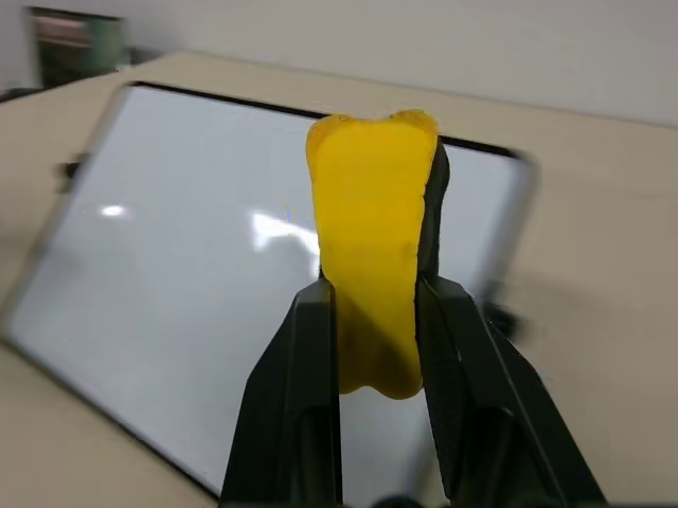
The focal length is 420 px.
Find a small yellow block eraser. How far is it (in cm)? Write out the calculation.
Location: (373, 243)
Edges: (356, 388), (373, 120)
Span in pixels = sqrt((373 - 356)^2 + (388 - 120)^2) = 269 px
Actual span ≈ 5.9 cm
Distance = focal length * actual span / span in pixels = 420 * 5.9 / 269 = 9.2 cm
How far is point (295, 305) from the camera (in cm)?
8.1
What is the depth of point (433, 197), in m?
0.09
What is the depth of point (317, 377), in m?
0.07
